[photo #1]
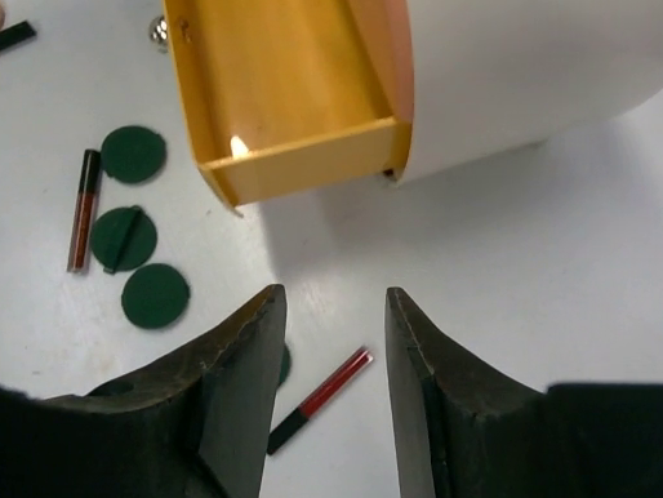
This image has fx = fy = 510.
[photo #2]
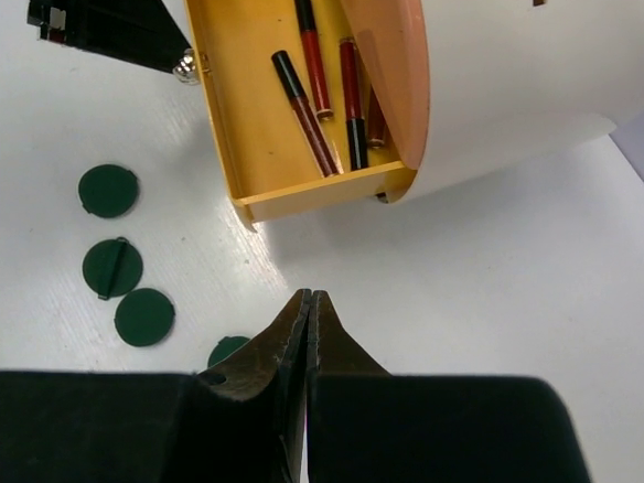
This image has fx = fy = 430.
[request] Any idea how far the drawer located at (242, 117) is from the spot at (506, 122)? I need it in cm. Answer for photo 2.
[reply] ~18.5 cm.
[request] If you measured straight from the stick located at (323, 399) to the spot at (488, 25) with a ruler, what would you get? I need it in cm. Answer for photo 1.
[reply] ~27.3 cm.
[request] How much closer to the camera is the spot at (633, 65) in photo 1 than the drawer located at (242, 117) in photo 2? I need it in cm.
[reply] 6.9 cm.
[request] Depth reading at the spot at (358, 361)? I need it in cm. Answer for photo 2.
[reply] ~8.6 cm.
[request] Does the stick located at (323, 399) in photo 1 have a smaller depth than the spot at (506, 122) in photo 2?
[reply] No.
